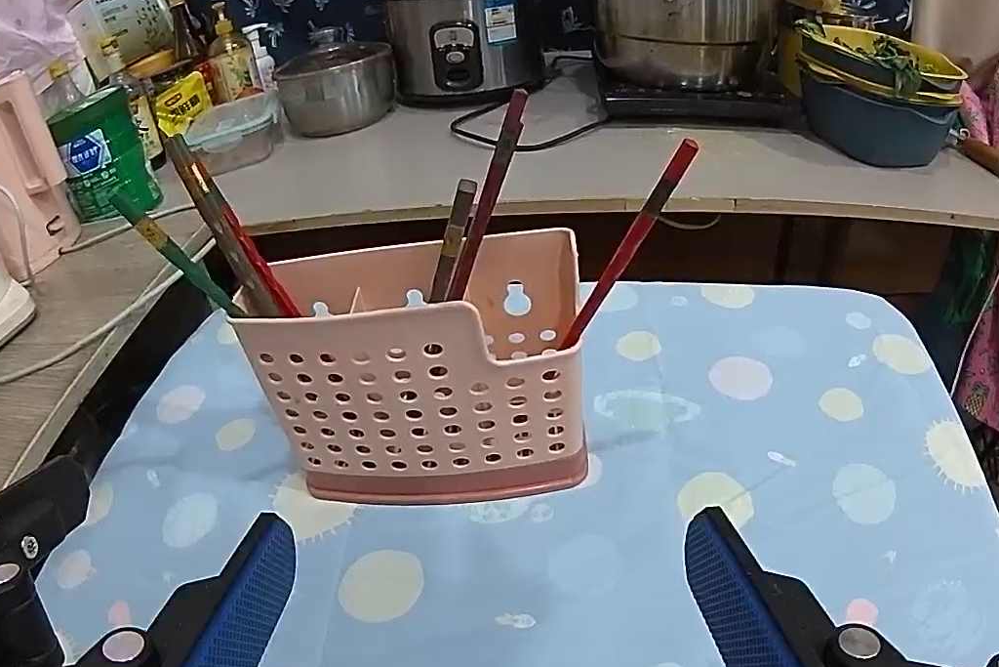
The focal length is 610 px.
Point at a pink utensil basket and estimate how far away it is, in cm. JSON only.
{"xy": [397, 398], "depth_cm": 32.0}
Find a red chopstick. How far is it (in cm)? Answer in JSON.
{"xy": [684, 156], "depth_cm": 24.2}
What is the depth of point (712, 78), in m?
0.692
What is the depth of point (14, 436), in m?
0.373
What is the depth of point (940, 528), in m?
0.291
